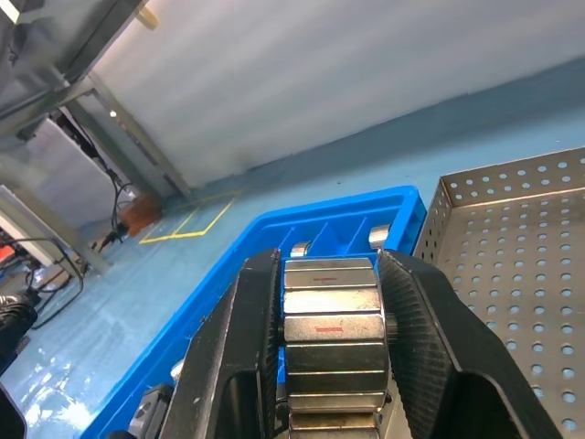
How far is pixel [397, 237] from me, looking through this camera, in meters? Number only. 0.299
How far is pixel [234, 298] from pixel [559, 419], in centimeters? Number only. 22.1
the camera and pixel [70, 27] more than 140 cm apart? Nope.
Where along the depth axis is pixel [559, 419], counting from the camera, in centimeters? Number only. 19.5
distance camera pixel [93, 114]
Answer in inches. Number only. 39.7
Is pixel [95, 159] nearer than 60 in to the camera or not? Yep.
